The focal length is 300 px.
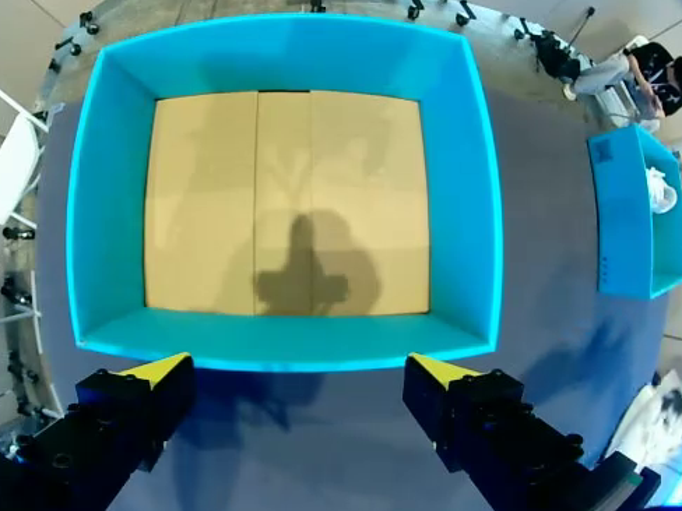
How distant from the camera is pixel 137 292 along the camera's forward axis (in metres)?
0.293

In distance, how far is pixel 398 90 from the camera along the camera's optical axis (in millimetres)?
326

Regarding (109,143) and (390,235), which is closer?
(109,143)

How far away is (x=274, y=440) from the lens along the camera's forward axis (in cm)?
34.2

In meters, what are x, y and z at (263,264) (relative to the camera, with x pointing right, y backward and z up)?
(-0.088, -0.330, -0.011)

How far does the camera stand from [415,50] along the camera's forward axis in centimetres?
24.2

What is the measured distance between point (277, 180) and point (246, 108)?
0.342 ft

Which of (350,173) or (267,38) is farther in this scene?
(350,173)

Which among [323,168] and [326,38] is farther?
[323,168]

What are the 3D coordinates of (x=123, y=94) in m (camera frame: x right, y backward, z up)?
(-0.232, -0.222, 0.179)

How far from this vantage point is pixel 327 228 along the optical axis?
0.339 m

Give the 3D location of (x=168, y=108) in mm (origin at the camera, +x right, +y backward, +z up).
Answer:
(-219, -303, 194)

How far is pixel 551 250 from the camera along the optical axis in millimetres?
395

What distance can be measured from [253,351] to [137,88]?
32.6 centimetres

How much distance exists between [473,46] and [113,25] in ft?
6.821

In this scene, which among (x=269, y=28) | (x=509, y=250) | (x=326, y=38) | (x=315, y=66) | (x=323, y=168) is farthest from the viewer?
(x=509, y=250)

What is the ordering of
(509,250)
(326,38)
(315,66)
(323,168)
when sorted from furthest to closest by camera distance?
(509,250), (323,168), (315,66), (326,38)

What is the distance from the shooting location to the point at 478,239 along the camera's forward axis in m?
0.250

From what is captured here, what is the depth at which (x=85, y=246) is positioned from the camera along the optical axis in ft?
0.633

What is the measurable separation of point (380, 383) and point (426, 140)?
315 millimetres

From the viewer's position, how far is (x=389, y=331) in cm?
28.3

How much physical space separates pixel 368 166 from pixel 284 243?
0.135 meters

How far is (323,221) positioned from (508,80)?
1.618 metres
